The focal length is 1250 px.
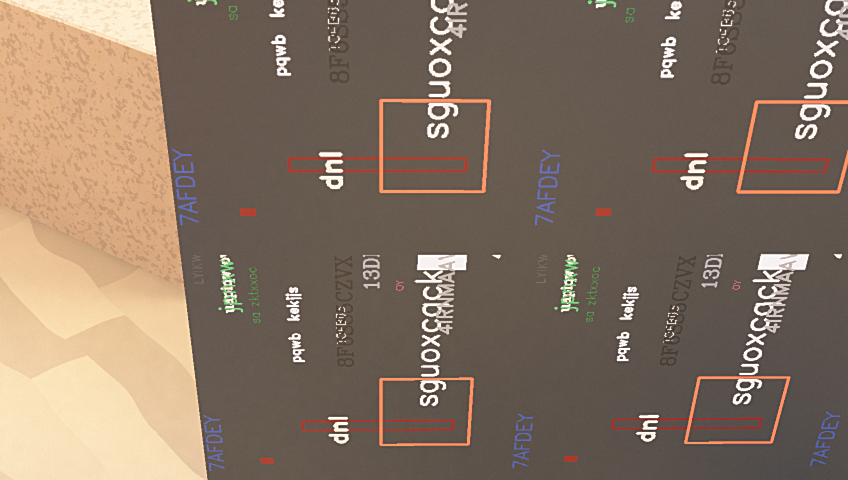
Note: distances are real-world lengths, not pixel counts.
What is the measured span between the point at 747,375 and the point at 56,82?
0.809ft

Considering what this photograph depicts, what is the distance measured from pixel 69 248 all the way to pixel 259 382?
21.1cm

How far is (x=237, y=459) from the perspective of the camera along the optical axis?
0.255 m

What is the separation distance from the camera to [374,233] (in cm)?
22.2

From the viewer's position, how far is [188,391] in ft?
1.234

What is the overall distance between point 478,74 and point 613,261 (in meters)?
0.047

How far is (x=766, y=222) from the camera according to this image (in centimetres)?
22.3

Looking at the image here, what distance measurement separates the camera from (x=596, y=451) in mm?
257

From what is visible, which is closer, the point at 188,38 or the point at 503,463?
the point at 188,38

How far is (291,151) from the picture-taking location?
211mm

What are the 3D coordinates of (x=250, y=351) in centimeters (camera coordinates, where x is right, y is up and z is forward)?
(-3.3, -2.1, 23.8)

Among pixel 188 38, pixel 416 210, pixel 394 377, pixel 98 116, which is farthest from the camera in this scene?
pixel 98 116

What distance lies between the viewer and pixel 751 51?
20.2 cm

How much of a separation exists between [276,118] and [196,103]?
0.013m

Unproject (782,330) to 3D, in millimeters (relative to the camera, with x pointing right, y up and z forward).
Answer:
(69, -17, 238)

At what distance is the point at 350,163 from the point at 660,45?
0.181ft

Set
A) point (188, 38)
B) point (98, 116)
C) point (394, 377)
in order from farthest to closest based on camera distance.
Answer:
point (98, 116) → point (394, 377) → point (188, 38)

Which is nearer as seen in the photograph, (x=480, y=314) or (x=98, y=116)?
(x=480, y=314)

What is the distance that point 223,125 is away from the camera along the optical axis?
207 mm

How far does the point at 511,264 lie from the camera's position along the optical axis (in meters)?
0.227

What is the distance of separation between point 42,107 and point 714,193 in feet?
0.850

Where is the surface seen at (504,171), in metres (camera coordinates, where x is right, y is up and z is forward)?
(0.014, 0.012, 0.215)

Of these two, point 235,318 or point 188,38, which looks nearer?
point 188,38
